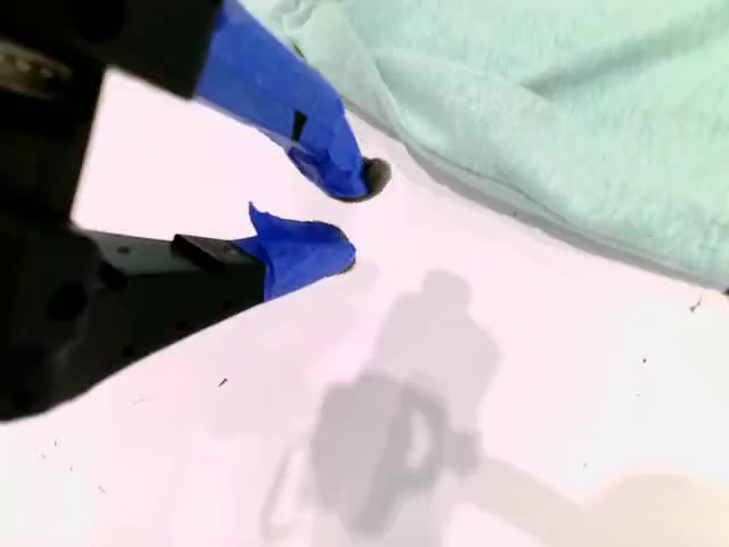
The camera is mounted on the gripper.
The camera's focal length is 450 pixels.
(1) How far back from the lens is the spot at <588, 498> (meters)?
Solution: About 0.141 m.
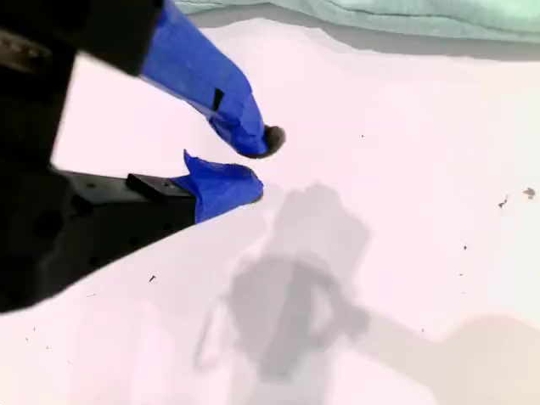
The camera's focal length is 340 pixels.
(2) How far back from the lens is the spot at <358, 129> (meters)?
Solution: About 0.166 m.
